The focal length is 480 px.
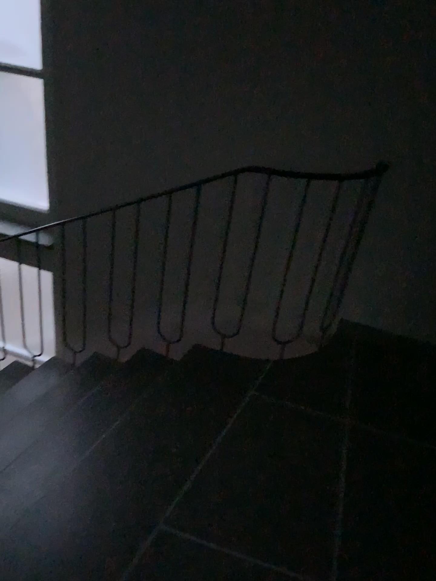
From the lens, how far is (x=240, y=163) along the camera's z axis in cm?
239

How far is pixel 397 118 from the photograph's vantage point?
2.08 m

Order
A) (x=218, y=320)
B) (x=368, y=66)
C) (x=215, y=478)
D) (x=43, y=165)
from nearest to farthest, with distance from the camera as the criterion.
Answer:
(x=215, y=478)
(x=368, y=66)
(x=218, y=320)
(x=43, y=165)

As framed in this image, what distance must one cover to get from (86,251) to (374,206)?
5.53ft

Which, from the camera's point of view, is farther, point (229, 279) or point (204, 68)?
point (229, 279)

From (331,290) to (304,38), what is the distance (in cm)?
120

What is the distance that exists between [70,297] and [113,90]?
137 cm

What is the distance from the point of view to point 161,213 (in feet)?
8.62

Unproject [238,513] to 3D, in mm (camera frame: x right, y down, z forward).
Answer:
(69, 741, 1563)

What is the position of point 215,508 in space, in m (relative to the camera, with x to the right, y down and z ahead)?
(0.00, 0.73, 1.57)

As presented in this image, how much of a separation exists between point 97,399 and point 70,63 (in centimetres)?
169

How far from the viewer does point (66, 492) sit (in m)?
1.56

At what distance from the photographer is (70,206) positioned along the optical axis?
2.86 meters

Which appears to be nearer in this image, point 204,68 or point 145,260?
point 204,68

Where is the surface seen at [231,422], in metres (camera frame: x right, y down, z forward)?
(0.06, 0.55, 1.91)

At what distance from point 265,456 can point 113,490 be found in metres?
0.56

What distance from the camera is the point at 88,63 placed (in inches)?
95.3

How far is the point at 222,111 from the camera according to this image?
2.31 meters

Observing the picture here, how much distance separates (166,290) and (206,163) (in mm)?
811

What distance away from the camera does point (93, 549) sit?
1.41 meters

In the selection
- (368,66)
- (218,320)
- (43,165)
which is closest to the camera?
(368,66)

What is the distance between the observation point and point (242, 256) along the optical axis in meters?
2.53
